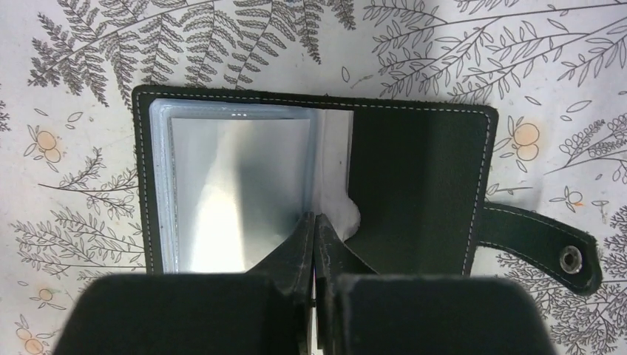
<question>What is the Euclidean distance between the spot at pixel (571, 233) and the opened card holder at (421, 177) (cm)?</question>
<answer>6.5 cm</answer>
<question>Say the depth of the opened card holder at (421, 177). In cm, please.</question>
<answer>13.8 cm</answer>
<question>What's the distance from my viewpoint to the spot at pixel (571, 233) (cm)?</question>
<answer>13.1 cm</answer>
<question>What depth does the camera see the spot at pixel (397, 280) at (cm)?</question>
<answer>3.3 cm</answer>
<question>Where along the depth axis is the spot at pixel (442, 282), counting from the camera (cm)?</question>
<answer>3.3 cm</answer>
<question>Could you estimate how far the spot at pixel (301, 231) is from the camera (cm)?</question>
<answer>11.5 cm</answer>
